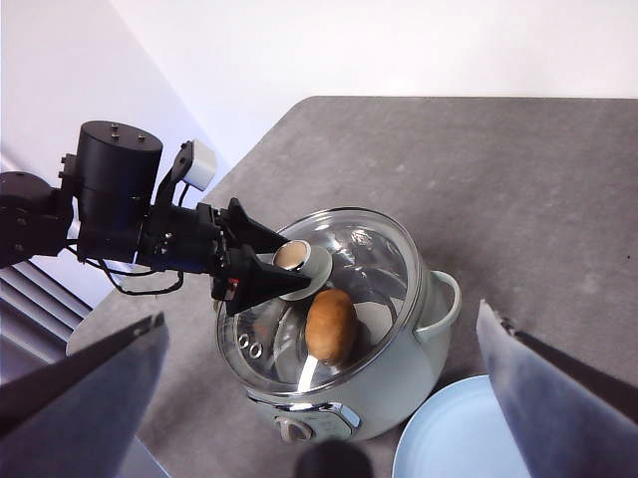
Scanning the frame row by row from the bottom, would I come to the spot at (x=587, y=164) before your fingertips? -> no
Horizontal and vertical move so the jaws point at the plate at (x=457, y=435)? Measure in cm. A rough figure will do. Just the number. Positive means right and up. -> [13, -28]
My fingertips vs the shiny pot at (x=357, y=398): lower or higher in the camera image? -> higher
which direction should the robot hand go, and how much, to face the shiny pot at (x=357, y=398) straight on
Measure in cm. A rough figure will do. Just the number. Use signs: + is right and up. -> [3, -22]
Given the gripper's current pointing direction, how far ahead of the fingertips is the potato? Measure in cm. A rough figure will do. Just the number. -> 30
